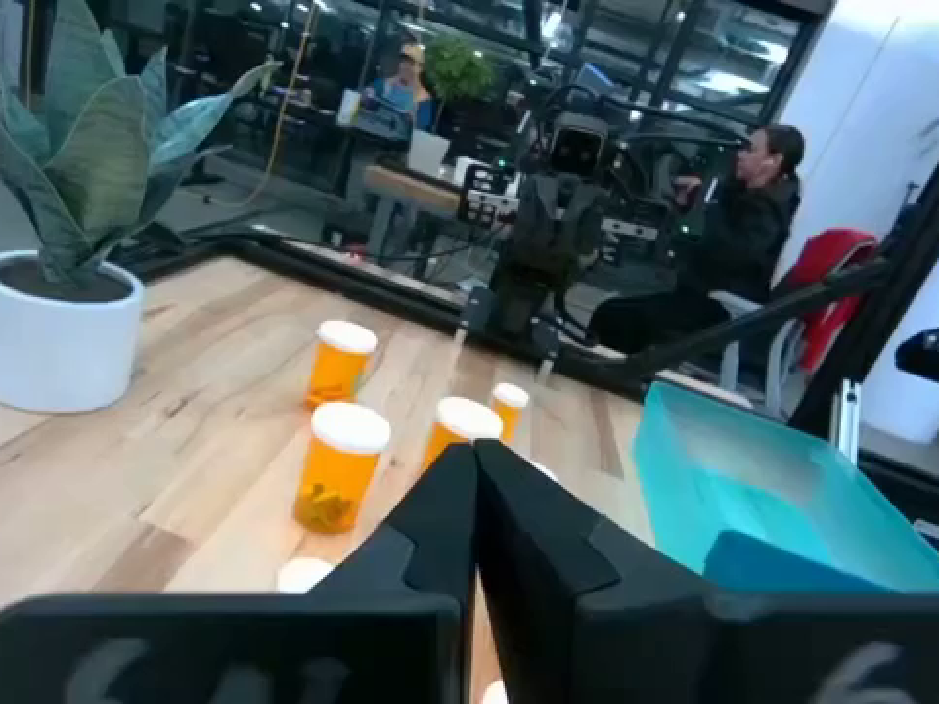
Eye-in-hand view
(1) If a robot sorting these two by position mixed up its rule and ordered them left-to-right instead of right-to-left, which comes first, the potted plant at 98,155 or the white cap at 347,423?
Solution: The potted plant.
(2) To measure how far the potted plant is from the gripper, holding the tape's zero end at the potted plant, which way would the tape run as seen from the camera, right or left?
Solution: Right.
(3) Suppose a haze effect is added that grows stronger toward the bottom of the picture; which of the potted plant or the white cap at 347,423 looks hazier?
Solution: The white cap.
